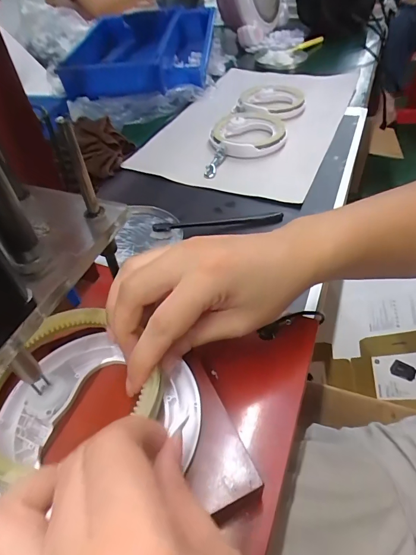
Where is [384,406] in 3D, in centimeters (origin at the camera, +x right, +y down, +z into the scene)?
(35.7, 26.0, 72.9)

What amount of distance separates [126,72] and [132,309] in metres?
0.59

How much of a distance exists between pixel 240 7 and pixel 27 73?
1.782 feet

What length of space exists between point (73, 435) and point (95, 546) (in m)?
0.13

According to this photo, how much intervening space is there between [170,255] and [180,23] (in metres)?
0.77

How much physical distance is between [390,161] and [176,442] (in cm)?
191.7

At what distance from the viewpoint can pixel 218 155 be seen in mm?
605

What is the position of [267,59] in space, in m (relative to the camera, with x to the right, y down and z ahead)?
(0.153, -0.559, 0.940)

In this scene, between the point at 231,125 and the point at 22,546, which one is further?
the point at 231,125

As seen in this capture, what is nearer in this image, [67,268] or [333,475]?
[67,268]

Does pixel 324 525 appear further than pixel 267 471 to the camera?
Yes

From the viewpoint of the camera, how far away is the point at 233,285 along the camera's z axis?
22.6cm

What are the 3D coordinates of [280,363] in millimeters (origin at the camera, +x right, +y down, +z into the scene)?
(62, 73, 307)

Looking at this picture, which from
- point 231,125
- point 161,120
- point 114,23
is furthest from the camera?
point 114,23

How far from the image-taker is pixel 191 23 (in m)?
0.79

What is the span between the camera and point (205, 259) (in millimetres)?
227

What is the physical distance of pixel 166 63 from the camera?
808 millimetres

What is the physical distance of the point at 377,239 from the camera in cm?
29.7

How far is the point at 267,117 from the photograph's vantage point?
2.221ft

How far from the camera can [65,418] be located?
0.794ft

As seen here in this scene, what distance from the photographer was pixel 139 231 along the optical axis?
1.614ft

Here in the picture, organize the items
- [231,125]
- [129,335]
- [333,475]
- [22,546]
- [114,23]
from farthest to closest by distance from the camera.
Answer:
[114,23]
[231,125]
[333,475]
[129,335]
[22,546]

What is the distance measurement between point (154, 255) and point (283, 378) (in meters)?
0.15
